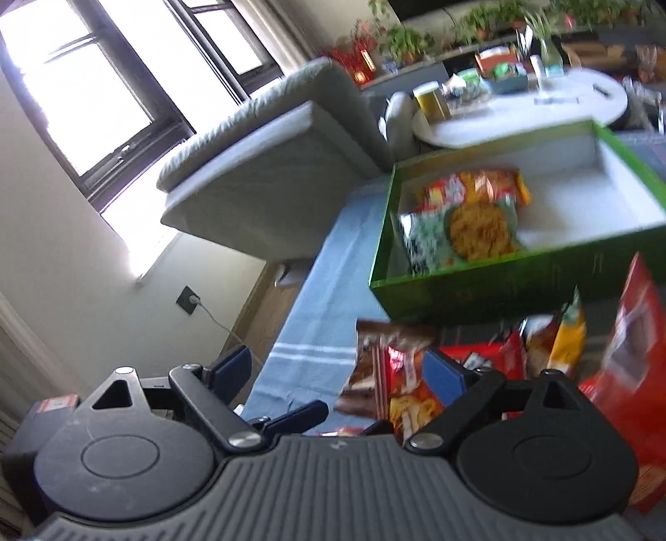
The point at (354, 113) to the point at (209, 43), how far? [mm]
About 1545 millimeters.

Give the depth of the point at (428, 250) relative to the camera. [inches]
About 9.8 inches.

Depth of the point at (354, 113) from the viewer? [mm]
About 574 millimeters.

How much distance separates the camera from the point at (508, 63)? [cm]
About 81.7 centimeters.

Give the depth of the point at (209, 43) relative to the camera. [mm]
About 1355 millimeters.

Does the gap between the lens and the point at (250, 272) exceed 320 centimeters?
No.

